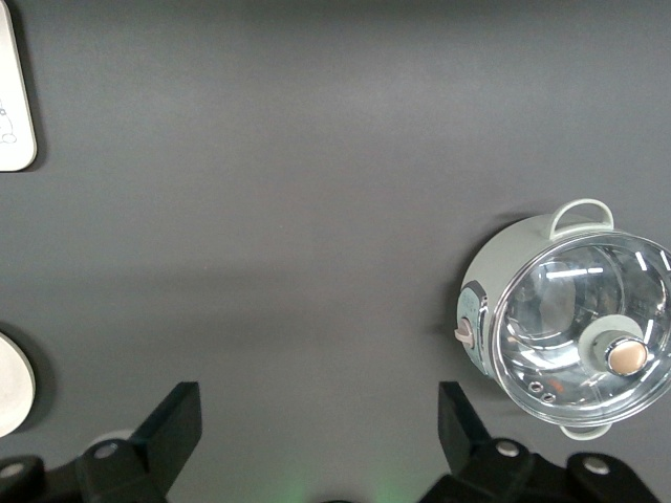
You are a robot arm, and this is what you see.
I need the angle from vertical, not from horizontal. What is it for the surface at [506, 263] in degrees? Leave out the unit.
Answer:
3
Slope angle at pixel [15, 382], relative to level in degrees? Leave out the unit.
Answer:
17
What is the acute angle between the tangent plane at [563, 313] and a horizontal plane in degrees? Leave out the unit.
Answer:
24
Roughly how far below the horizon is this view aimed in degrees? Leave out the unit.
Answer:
76
